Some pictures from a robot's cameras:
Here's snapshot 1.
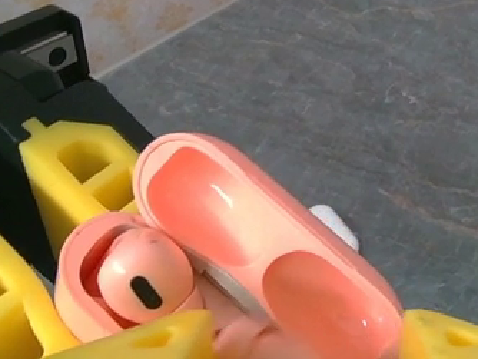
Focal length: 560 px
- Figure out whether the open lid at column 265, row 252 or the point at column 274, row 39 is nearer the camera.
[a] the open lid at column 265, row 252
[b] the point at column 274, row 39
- [a] the open lid at column 265, row 252
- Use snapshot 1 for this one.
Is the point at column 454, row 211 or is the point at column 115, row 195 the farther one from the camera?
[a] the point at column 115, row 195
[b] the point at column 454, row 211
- [b] the point at column 454, row 211
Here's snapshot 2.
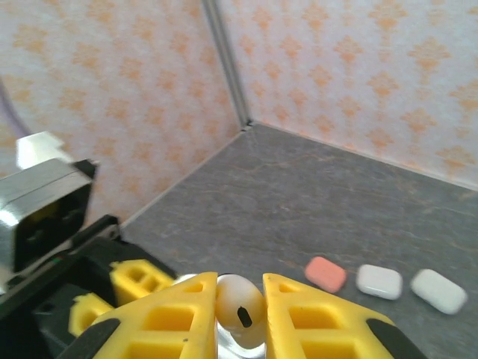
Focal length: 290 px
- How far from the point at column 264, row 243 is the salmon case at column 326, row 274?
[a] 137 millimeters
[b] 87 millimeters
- [a] 137 millimeters
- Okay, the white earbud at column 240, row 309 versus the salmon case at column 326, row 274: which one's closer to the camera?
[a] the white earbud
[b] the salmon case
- [a] the white earbud
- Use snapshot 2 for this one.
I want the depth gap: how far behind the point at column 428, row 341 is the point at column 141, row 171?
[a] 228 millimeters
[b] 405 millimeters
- [b] 405 millimeters
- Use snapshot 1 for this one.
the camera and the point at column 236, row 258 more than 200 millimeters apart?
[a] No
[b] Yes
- [a] No
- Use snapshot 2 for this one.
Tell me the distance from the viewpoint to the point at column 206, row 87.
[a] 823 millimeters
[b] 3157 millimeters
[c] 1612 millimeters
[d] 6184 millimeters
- [a] 823 millimeters
